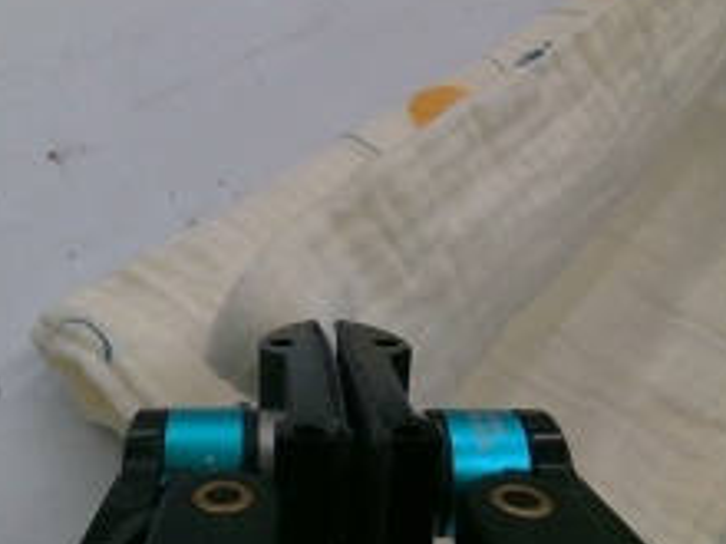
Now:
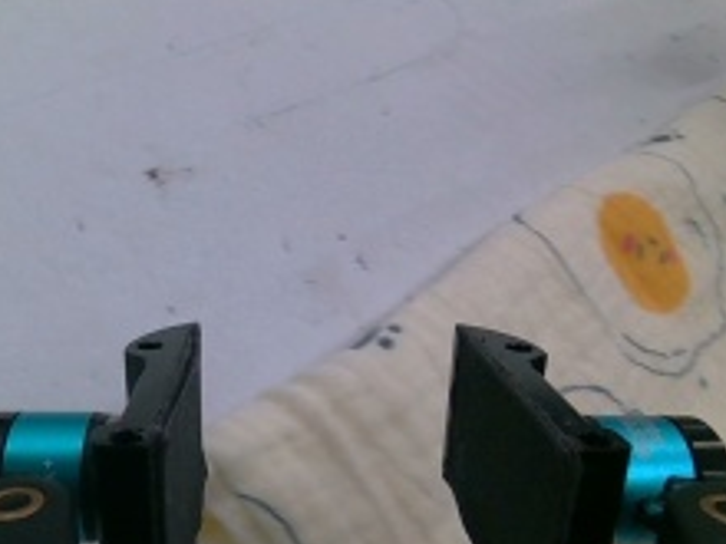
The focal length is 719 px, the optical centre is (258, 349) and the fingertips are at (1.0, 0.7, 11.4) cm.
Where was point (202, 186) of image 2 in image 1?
[97, 159]
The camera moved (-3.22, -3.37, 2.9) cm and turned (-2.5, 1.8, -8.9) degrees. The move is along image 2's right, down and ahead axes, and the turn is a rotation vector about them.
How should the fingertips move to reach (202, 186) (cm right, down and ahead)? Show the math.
Same point in image 1: (97, 159)
Lens distortion: small
Corrected for the turn = (97, 159) rotated by (2.5, -1.8, 8.9) degrees = (105, 99)
Shift in x = 105 - 202 = -97 px
Pixels from centre = 105 - 258 = -153 px
Depth = (focal length * move right - pixels from centre * move ahead) / shift = (719 * (-3.22) - (-153) * 2.9) / (-97) = (-2315.18 - (-443.7)) / (-97) = -1871.48 / (-97) = 19.3 cm
Right of the camera = (x - centre x) * depth / focal length = (202 - 258) * 19.3 / 719 = -1.5 cm
Down from the camera = (y - centre y) * depth / focal length = (186 - 349) * 19.3 / 719 = -4.4 cm
Offset = (right, down, depth) - fingertips = (-1.5, -4.4, 19.3) - (1.0, 0.7, 11.4) = (-2.5, -5.1, 7.9) cm
Would closing now pinch that exact spot? no
